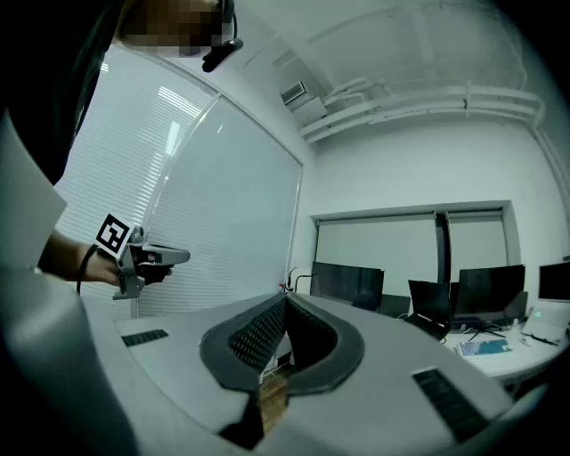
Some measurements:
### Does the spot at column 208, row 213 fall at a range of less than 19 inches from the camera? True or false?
false

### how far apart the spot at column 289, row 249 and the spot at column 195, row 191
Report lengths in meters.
Best guess: 0.998 meters.

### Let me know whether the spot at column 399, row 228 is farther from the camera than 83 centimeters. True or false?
true

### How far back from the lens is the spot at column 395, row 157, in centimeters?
It's about 112.2 centimeters away.

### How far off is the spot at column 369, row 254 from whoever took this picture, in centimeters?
122.0 centimeters.

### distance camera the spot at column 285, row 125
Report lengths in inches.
54.9 inches from the camera.

